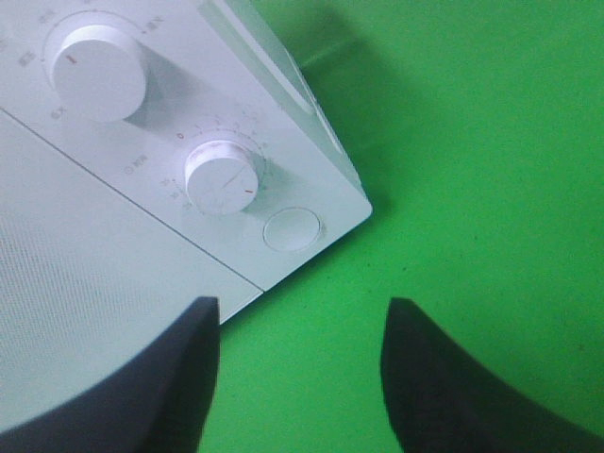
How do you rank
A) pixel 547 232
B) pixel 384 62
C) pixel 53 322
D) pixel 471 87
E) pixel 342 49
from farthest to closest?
pixel 342 49 → pixel 384 62 → pixel 471 87 → pixel 53 322 → pixel 547 232

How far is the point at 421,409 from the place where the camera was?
8.4cm

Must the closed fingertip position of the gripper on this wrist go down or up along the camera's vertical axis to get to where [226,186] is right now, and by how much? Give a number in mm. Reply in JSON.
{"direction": "up", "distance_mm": 43}

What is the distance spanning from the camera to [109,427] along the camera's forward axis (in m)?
0.07

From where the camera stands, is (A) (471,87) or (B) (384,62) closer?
(A) (471,87)

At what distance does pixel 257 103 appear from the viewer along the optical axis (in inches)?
9.20

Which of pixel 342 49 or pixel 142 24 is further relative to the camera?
pixel 342 49

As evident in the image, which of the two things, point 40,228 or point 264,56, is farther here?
point 264,56

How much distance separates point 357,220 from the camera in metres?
0.29

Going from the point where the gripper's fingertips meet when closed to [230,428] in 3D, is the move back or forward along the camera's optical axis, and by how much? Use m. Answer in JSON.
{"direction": "back", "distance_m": 0.024}

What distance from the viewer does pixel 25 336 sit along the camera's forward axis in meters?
0.28

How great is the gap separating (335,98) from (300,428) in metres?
0.29

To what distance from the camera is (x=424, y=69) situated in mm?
379

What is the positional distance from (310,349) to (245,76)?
0.17 metres

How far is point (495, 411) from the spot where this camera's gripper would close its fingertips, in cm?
6.0

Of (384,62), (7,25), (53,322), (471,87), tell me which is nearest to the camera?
(7,25)

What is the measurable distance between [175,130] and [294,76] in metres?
0.21

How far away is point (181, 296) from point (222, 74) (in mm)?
144

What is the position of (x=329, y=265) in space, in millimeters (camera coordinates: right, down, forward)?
(18, 38, 321)

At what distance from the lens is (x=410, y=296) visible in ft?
0.87

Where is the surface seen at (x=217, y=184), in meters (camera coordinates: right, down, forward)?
(-0.042, -0.012, 0.235)

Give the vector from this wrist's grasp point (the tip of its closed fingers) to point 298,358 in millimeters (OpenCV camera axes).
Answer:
(-3, 62, 176)

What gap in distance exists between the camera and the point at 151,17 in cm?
20.1

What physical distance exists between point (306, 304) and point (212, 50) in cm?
17.4

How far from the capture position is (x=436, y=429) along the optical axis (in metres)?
0.08

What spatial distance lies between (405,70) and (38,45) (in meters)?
0.28

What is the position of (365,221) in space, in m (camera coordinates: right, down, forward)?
(0.043, 0.008, 0.320)
